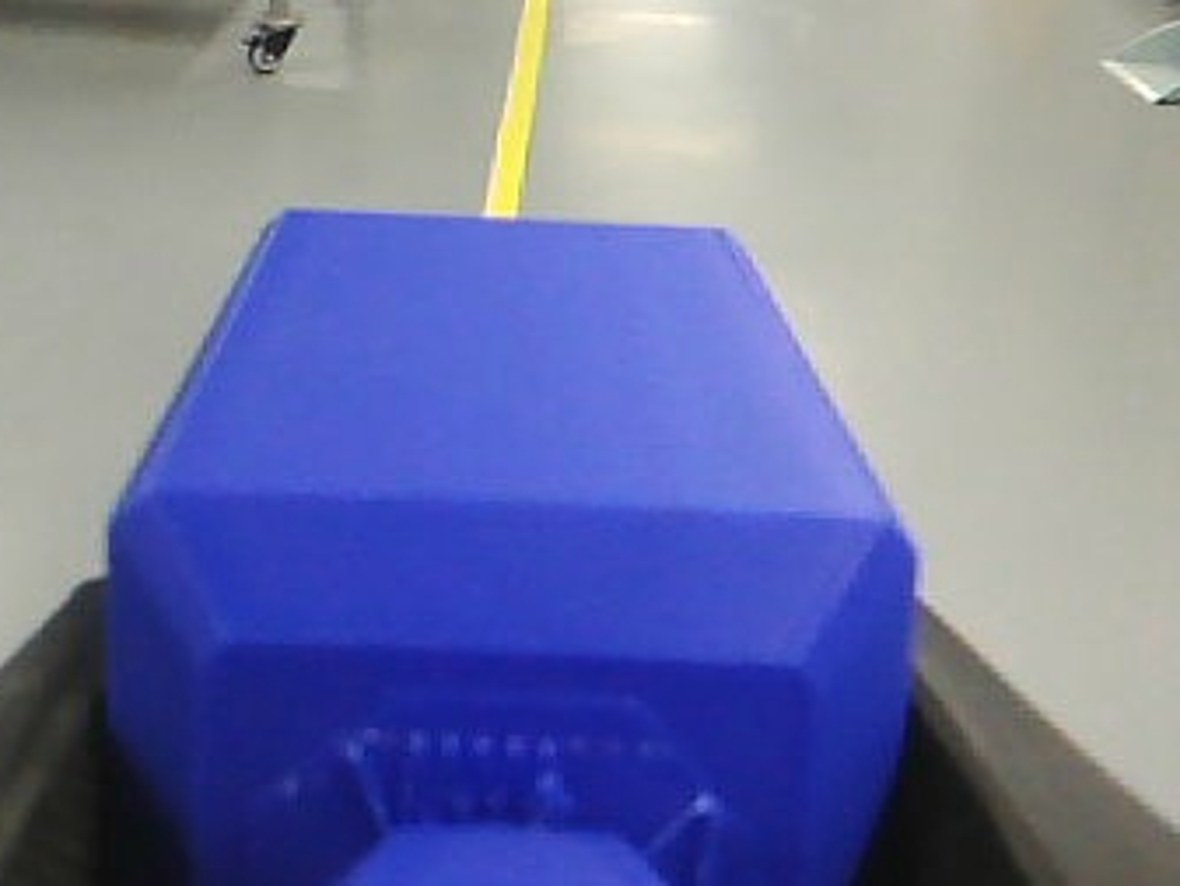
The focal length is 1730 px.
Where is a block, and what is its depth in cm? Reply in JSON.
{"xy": [509, 439], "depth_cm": 10.7}
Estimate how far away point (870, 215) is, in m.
2.842
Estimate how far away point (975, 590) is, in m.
1.895
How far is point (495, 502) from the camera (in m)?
0.102
